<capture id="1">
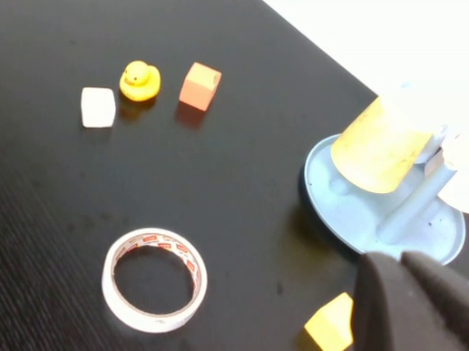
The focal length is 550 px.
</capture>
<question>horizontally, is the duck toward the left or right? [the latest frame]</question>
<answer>left</answer>
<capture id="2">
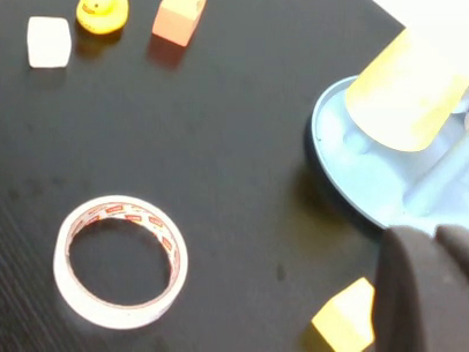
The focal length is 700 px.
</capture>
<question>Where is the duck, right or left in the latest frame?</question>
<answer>left</answer>
